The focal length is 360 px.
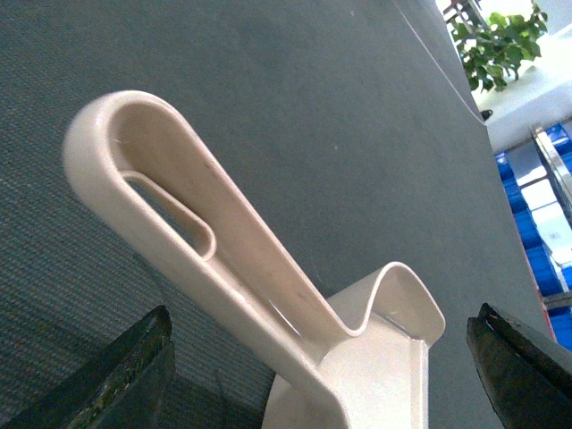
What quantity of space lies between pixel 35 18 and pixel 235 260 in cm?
16.7

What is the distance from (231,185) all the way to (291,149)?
0.21 meters

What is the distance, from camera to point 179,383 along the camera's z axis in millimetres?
145

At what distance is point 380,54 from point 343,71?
23.2 centimetres

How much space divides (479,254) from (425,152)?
0.17 meters

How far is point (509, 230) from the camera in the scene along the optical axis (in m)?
0.72

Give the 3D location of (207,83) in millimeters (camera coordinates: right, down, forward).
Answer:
(-59, -97, 247)

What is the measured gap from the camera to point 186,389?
0.15 m

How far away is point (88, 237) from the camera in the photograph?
145mm

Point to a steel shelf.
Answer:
(532,225)

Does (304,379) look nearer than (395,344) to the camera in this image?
Yes

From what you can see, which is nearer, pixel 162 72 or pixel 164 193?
pixel 164 193

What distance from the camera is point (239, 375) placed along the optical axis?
171mm

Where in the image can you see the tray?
[222, 269]

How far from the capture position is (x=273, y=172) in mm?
258

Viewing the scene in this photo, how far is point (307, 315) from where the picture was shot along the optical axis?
110 mm

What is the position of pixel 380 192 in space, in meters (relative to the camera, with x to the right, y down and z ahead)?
(0.091, -0.033, 0.375)

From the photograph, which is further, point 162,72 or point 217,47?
point 217,47

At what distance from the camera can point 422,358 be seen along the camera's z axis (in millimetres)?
248
